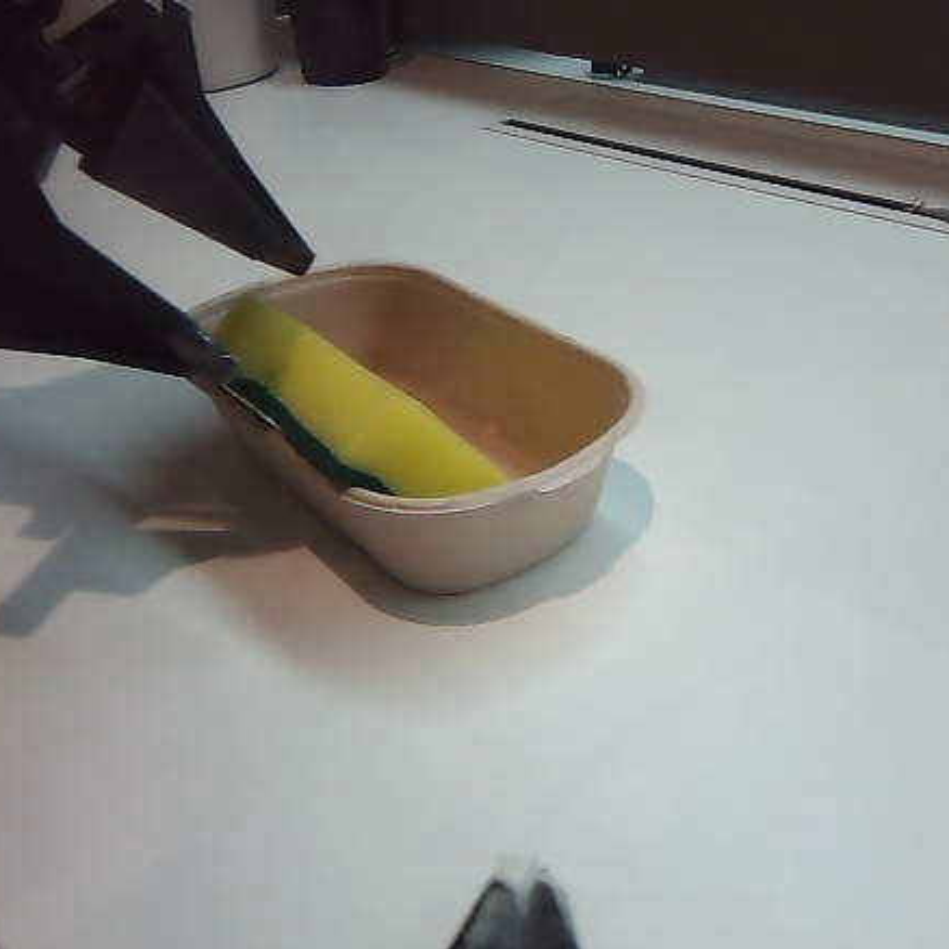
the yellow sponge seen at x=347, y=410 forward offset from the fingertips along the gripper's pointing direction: 23.5 centimeters
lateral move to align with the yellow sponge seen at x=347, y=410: Left by 8.2 centimeters
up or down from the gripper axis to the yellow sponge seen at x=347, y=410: Down
